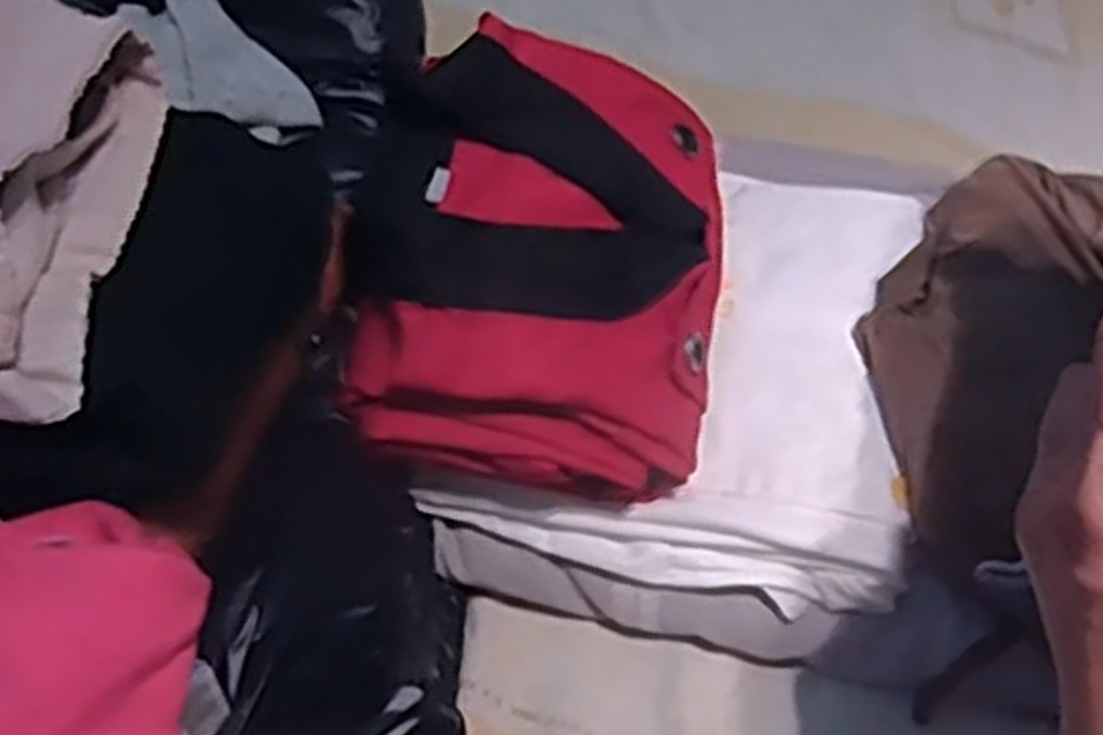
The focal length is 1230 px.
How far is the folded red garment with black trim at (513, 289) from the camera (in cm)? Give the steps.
Opposite edges: (534, 33), (534, 488)
Physical size ≈ 19.9 cm
Size in pixels = 488 - 33 = 455 px
Depth = focal length × physical size / size in pixels = 1230 × 19.9 / 455 = 53.8 cm
